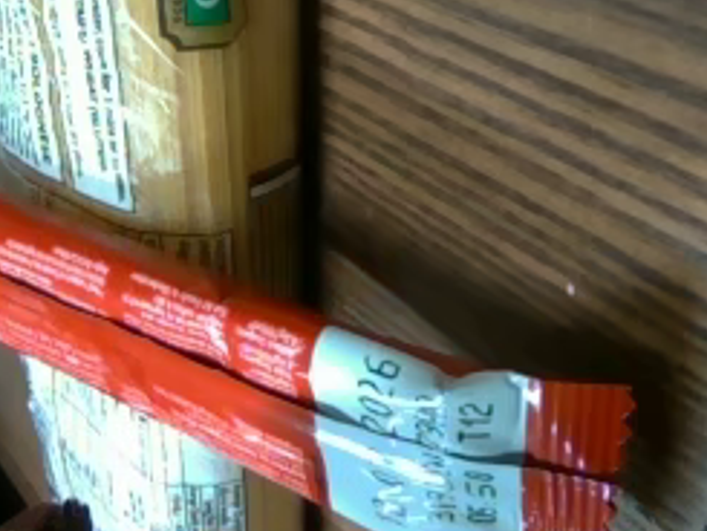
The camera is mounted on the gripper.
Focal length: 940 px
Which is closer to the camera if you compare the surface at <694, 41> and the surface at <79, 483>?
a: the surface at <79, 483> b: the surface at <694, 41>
b
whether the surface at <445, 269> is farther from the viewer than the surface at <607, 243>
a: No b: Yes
b
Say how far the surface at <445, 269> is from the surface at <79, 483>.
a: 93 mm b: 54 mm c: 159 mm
a
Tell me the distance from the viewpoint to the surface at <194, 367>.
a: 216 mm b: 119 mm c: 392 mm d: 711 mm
b
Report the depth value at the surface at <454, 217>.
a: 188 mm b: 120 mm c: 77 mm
b
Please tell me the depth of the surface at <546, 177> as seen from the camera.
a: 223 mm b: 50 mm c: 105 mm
c
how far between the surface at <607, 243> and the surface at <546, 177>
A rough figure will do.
10 mm
